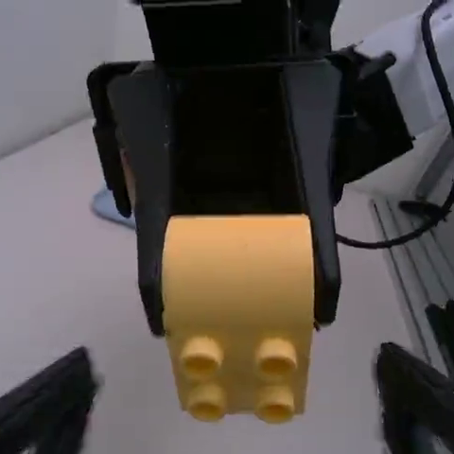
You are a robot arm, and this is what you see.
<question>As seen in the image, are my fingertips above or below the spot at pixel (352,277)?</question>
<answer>below</answer>
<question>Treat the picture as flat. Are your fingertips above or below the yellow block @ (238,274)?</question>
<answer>below</answer>
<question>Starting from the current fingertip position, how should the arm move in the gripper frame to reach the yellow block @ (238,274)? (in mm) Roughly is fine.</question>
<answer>0 right, 33 up, 9 back</answer>
